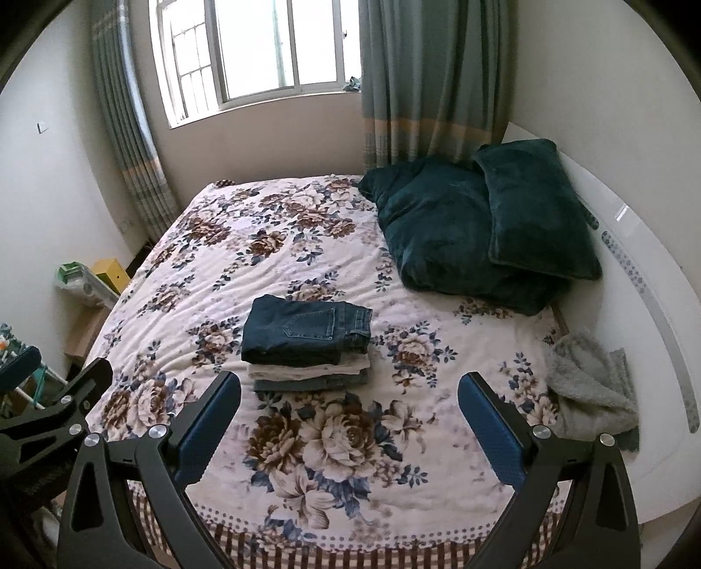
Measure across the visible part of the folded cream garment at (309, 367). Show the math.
Actual span ~ 31.4 cm
Opposite edges: (248, 374), (370, 362)
Span in the image = sqrt((370 - 248)**2 + (374 - 362)**2) = 123 px
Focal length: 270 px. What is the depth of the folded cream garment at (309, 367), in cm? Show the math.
Depth = focal length * actual span / span in the image = 270 * 31.4 / 123 = 68.9 cm
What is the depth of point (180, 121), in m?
1.528
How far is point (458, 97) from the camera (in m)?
1.194
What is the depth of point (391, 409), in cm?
64.8
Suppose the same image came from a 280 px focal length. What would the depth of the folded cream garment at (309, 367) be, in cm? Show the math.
Depth = focal length * actual span / span in the image = 280 * 31.4 / 123 = 71.5 cm
